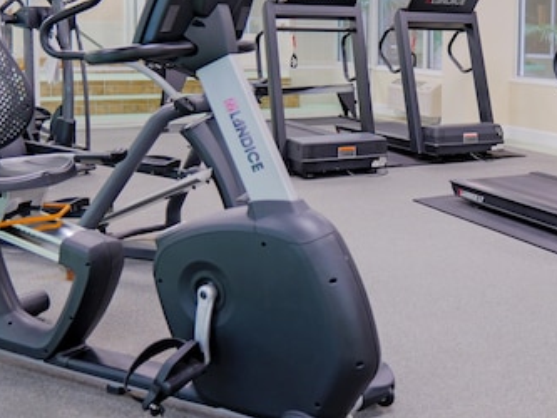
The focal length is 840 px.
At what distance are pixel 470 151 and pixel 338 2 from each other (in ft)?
5.68

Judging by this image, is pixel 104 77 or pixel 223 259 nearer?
pixel 223 259

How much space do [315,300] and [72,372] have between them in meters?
1.08

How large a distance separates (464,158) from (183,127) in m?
4.43

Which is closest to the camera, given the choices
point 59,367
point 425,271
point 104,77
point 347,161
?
point 59,367

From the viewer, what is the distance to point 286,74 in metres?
12.9

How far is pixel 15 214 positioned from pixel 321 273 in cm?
123

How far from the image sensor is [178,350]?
233 centimetres

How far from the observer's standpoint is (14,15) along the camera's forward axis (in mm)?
4918

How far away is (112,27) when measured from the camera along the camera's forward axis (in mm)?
11392

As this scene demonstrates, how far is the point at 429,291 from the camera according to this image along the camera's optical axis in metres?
3.69

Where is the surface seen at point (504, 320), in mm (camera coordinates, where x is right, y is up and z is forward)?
(902, -445, 3301)

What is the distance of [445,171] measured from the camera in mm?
6818

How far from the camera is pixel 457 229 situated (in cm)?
483

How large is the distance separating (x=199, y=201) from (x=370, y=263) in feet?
6.16

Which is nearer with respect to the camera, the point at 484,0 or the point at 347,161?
the point at 347,161

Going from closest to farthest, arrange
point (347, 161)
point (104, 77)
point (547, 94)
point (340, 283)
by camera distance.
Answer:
point (340, 283) < point (347, 161) < point (547, 94) < point (104, 77)

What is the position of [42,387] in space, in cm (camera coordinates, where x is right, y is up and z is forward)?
(-73, -56, 272)

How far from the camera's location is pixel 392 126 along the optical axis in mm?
8435

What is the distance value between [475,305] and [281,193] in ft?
5.32

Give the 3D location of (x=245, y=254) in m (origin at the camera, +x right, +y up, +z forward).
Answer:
(-0.08, -0.12, 2.19)

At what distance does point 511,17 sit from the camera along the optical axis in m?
9.20
